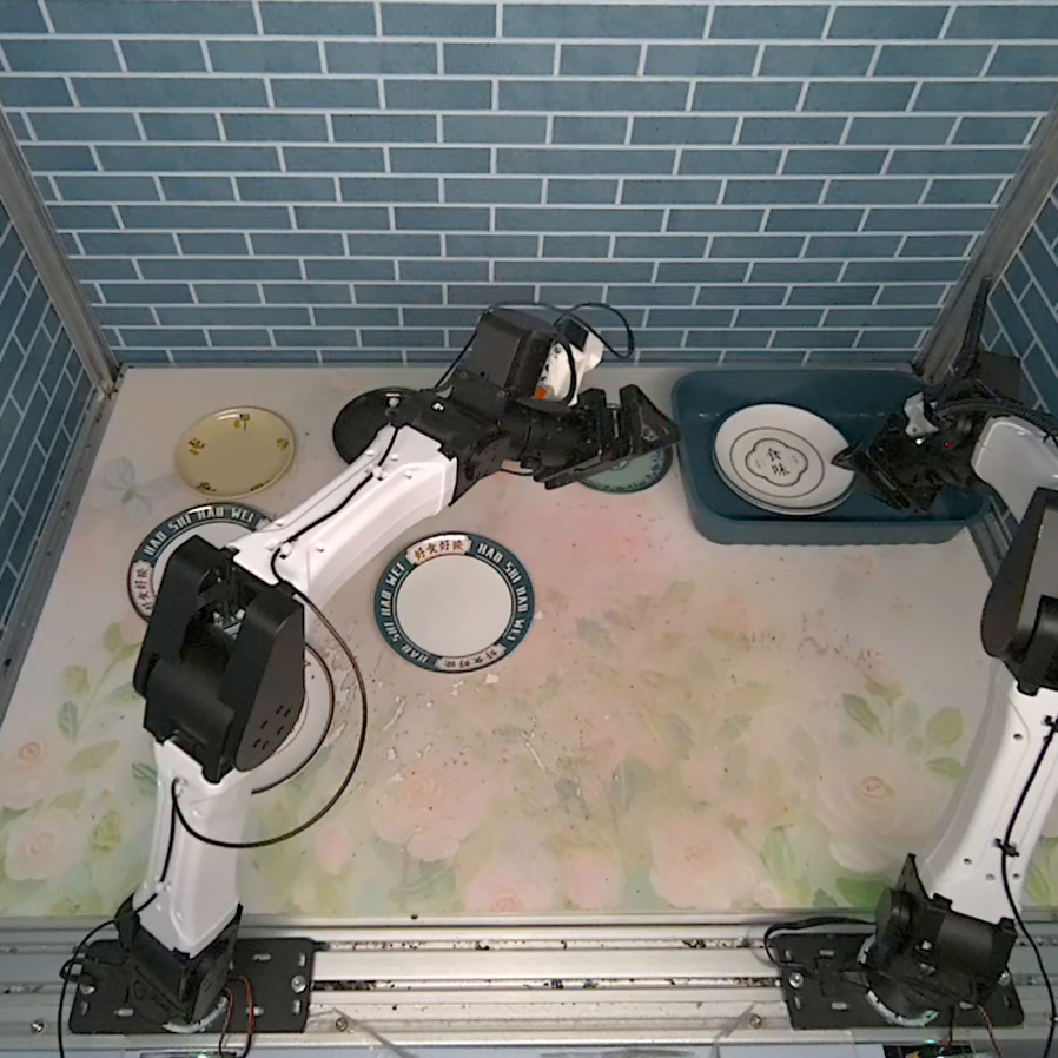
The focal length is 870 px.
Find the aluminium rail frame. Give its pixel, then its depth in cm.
(420, 1031), 74.0 cm
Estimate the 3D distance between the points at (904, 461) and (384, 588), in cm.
59.0
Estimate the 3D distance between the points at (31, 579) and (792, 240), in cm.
105.7
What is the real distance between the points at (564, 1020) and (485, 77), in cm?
92.4
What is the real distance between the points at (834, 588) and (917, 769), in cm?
21.7
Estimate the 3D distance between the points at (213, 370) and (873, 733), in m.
0.98
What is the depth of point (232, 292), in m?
1.19
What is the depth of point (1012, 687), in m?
0.61
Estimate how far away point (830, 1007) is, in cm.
73.7
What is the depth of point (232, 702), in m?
0.52
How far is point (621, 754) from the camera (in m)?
0.89
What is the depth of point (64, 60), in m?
0.94
